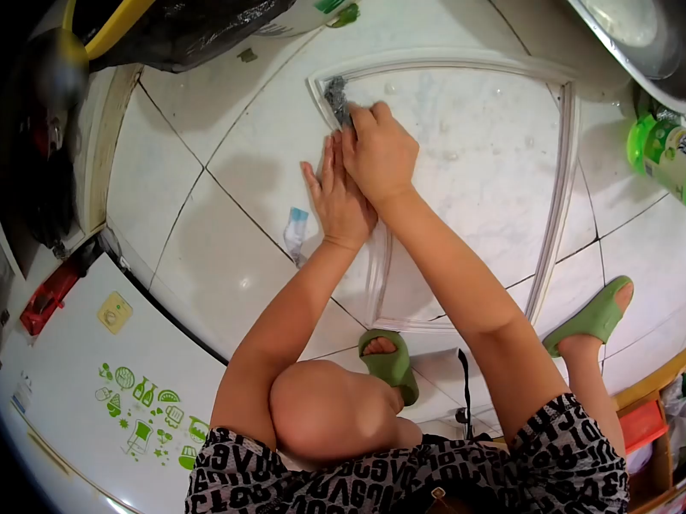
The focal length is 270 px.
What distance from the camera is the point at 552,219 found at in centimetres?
30.5

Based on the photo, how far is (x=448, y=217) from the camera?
363 millimetres

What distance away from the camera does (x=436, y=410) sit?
751 millimetres

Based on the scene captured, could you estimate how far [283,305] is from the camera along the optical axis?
34.0cm

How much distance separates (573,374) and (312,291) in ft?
1.721

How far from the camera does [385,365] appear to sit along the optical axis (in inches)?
21.10

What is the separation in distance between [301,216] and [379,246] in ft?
0.447

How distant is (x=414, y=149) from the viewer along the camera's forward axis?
0.917 ft

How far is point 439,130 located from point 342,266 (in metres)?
0.230

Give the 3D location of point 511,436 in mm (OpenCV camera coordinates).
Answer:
(151, 171, 166)

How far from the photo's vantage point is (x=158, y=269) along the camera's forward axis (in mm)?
655

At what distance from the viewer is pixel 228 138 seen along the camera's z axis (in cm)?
37.0

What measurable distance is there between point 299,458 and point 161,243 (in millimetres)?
617

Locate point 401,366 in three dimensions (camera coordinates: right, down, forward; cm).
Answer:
(12.5, 24.4, 53.8)

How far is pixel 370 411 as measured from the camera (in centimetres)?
24.9

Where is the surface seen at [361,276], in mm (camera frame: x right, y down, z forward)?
(33, 35, 472)

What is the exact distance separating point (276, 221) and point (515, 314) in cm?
38.6
